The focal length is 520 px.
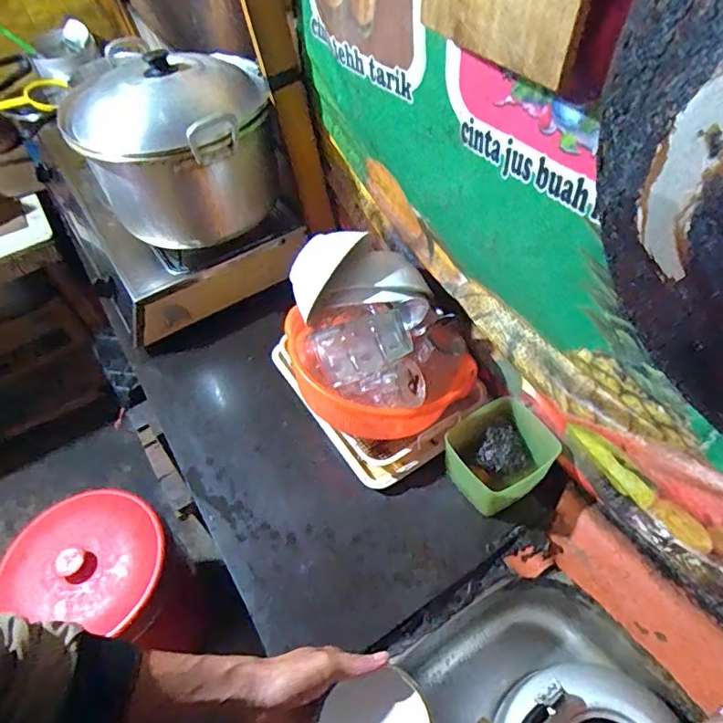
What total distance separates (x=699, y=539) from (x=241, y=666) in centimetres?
49.0

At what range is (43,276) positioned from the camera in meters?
1.310

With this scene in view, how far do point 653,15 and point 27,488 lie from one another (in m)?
2.081

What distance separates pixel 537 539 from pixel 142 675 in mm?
498

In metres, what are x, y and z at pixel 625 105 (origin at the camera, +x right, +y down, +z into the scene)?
(0.110, -0.106, 0.215)

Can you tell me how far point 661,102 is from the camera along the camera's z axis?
192 mm

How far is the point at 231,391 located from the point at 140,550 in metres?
0.432

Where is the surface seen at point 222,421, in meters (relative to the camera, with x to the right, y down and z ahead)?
(-0.234, 0.101, 0.870)

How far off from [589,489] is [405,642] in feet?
0.995

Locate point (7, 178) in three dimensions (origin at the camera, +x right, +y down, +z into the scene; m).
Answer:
(-0.964, -0.499, 1.409)

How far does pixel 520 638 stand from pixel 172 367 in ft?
2.347

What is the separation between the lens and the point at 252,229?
2.920 ft

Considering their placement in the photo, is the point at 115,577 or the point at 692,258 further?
the point at 115,577

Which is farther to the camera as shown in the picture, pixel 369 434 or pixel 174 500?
pixel 174 500

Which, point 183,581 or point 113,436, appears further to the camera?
point 113,436

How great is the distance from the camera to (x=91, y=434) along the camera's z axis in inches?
73.26

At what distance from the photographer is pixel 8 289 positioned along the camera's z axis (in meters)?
1.323

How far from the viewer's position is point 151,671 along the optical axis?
440 millimetres

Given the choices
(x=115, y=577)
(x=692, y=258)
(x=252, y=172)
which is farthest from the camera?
(x=115, y=577)

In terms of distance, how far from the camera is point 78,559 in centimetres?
105.0

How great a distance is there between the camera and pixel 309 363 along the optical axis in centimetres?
75.9

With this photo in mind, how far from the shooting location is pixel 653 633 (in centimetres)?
60.9

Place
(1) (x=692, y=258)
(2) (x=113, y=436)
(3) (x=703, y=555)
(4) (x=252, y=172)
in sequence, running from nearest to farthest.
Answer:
(1) (x=692, y=258)
(3) (x=703, y=555)
(4) (x=252, y=172)
(2) (x=113, y=436)
